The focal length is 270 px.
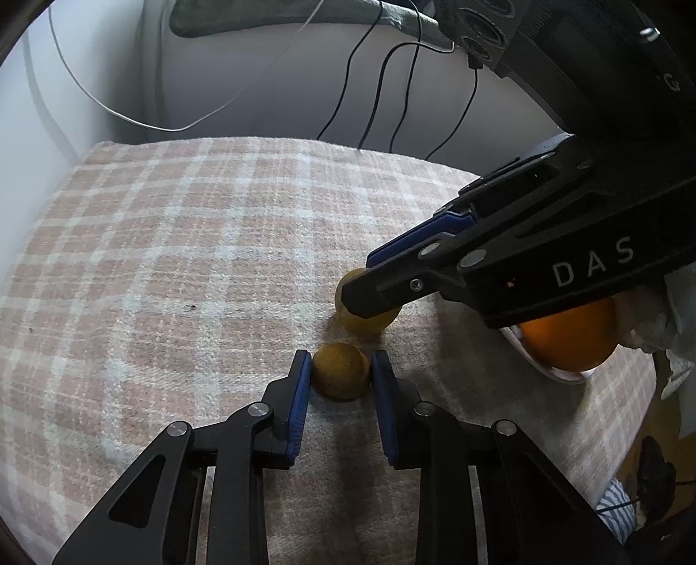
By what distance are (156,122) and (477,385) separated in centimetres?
52.4

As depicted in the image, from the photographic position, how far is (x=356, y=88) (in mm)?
329

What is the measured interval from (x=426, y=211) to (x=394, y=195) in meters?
0.031

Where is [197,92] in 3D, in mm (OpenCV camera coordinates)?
(-221, -284, 284)

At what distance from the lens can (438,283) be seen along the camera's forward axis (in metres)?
0.082

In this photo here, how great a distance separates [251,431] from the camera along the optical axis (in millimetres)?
66

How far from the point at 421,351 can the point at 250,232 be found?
0.127 meters

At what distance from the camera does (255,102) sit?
31.9 centimetres

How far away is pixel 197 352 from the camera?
0.364 ft

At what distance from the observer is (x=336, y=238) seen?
17.9 cm

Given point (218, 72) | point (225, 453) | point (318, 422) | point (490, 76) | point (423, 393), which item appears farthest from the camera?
point (490, 76)

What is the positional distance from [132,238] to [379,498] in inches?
8.05

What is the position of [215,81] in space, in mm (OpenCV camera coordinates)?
(-189, -294, 277)

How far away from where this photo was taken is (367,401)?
11.8cm

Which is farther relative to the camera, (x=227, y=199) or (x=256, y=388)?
(x=227, y=199)

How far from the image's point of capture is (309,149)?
243 millimetres

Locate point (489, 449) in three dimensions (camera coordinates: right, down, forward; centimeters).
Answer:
(4.3, 4.9, 6.1)

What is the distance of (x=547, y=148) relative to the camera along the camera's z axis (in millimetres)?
86

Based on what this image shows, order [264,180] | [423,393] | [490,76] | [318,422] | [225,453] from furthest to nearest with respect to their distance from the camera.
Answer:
[490,76], [264,180], [423,393], [318,422], [225,453]

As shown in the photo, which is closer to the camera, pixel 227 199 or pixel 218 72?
pixel 227 199

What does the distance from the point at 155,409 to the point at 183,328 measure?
0.142 ft

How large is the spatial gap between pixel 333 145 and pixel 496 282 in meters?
0.263

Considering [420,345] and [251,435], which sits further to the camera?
[420,345]
